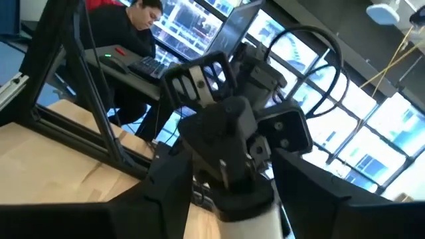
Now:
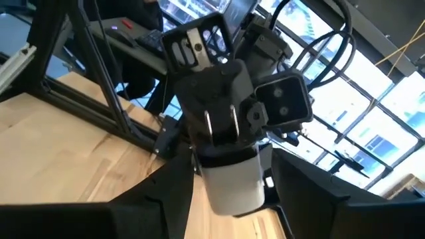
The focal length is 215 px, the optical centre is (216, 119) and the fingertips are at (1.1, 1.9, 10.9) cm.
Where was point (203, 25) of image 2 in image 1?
[205, 63]
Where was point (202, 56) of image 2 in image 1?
[204, 93]
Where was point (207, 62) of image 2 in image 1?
[210, 99]
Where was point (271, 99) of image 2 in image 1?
[272, 131]
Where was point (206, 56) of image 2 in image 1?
[208, 93]
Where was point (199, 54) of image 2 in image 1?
[201, 90]
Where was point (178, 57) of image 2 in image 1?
[179, 92]
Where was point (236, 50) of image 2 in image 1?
[236, 84]
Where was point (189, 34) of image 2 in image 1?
[191, 71]
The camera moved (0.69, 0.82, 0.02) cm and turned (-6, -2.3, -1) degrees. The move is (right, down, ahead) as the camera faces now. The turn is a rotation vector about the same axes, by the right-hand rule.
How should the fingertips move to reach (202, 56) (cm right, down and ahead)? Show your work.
Match in image 1: (204, 93)
Lens distortion: small, but the point shifts too little to triangulate reliably
Depth ≈ 17.5 cm
Right of the camera = (x − centre x) × depth / focal length = (202 − 216) × 17.5 / 215 = -1.1 cm
Down from the camera = (y − centre y) × depth / focal length = (56 − 119) × 17.5 / 215 = -5.1 cm
From the fingertips = (right, down, depth) − fingertips = (-1.1, -5.1, 17.5) − (1.1, 1.9, 10.9) = (-2.2, -7.0, 6.6) cm
Between the fingers? no
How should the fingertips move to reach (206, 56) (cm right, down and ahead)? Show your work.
Match in image 1: (208, 93)
Lens distortion: small, but the point shifts too little to triangulate reliably
Depth ≈ 17.6 cm
Right of the camera = (x − centre x) × depth / focal length = (206 − 216) × 17.6 / 215 = -0.8 cm
Down from the camera = (y − centre y) × depth / focal length = (56 − 119) × 17.6 / 215 = -5.2 cm
From the fingertips = (right, down, depth) − fingertips = (-0.8, -5.2, 17.6) − (1.1, 1.9, 10.9) = (-1.9, -7.1, 6.7) cm
Between the fingers? no
